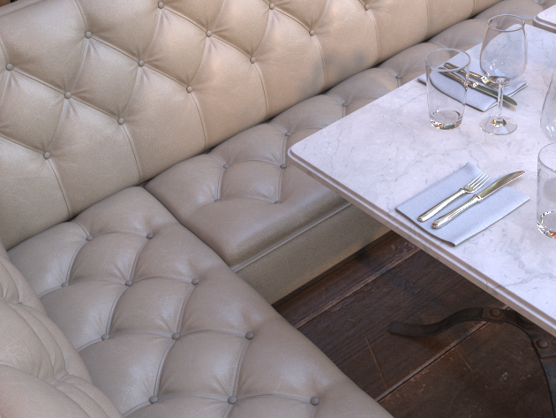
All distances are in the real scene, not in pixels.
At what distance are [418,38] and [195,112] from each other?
0.93 meters

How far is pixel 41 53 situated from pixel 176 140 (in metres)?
0.48

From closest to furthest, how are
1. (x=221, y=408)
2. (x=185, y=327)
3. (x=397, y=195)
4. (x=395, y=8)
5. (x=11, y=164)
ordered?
1. (x=397, y=195)
2. (x=221, y=408)
3. (x=185, y=327)
4. (x=11, y=164)
5. (x=395, y=8)

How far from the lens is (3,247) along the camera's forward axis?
199 cm

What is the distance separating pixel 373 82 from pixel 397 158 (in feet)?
3.24

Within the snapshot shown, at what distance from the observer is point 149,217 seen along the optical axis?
218 cm

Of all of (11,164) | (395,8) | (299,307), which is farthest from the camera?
(395,8)

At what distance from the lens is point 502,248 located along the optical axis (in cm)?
142

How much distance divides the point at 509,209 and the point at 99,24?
1.23m

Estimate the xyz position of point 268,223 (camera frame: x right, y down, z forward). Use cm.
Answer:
(-3, 4, 211)

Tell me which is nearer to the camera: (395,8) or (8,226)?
(8,226)

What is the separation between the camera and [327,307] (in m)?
2.27

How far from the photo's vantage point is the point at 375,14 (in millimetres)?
2659

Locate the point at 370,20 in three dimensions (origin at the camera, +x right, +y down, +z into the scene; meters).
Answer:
(0.31, -0.64, 2.64)

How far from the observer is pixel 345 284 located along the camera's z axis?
234 centimetres

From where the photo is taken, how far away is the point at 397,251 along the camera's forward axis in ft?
7.94

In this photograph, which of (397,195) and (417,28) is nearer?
(397,195)

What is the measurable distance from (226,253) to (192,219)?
0.59 feet

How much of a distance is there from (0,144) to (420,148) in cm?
111

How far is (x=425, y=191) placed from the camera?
5.11 ft

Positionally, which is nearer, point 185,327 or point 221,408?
point 221,408

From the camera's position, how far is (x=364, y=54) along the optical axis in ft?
8.71

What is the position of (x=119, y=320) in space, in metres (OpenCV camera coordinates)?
(-0.39, 0.27, 1.89)
